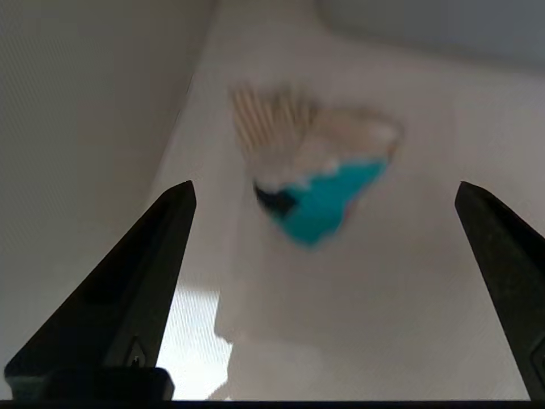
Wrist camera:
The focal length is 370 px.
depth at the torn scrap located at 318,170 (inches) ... 8.4
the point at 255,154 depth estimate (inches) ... 9.0
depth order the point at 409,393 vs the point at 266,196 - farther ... point at 266,196
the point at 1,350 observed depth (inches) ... 6.2
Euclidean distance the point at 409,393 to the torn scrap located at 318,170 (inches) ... 4.9
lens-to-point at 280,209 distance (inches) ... 8.3
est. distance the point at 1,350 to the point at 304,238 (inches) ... 5.6
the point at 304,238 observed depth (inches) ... 8.0
